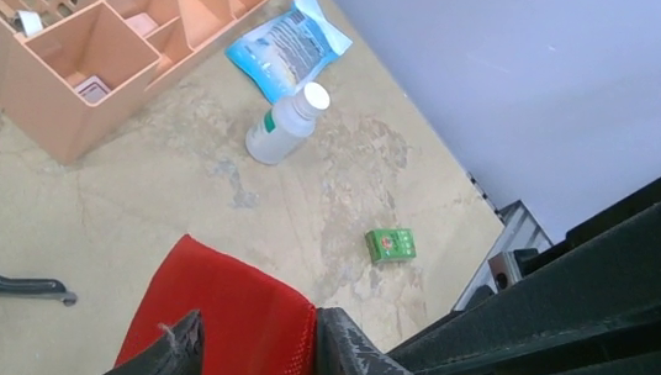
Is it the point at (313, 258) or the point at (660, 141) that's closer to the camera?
The point at (313, 258)
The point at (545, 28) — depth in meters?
0.698m
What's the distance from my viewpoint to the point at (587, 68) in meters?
0.693m
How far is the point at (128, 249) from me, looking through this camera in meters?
0.423m
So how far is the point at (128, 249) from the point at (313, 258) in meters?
0.189m
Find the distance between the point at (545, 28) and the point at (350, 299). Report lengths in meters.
0.428m
